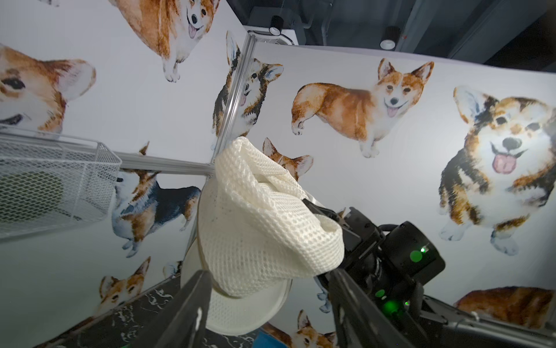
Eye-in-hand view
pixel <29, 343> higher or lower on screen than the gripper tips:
lower
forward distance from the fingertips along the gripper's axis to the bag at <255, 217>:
0.048 m
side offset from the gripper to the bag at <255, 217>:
left: 0.012 m
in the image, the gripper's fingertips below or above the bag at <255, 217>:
below
